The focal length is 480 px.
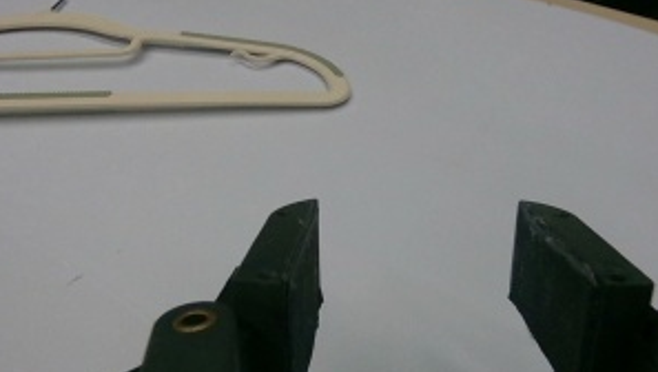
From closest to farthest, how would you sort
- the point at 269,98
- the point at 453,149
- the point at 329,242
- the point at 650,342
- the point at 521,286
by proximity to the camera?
the point at 650,342 < the point at 521,286 < the point at 329,242 < the point at 453,149 < the point at 269,98

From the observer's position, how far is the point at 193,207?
0.231m

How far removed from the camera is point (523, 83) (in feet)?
1.021

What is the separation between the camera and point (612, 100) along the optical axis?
0.966 ft

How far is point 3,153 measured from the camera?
26.3 cm

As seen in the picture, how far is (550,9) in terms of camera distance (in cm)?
39.8

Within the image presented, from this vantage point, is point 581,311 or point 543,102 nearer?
point 581,311

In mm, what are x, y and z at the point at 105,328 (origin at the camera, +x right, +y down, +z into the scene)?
(-82, 53, 185)

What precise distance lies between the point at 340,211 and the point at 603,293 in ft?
0.544

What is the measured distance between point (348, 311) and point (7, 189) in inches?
6.88

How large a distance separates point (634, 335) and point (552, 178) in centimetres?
19.2

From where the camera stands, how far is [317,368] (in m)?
0.170

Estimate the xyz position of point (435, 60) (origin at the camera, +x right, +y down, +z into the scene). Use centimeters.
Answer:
(7.4, -8.7, 33.3)

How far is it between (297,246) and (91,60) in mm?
306

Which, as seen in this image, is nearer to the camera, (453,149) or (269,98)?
(453,149)

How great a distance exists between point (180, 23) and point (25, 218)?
0.200 meters

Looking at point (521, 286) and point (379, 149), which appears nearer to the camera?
point (521, 286)

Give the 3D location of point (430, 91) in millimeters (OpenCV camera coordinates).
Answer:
(65, -59, 302)

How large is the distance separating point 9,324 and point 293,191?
0.403 feet

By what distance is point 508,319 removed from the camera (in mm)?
181

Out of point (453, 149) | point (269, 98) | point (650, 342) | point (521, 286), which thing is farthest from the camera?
point (269, 98)

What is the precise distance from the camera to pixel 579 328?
0.068 m

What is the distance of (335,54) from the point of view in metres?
0.340
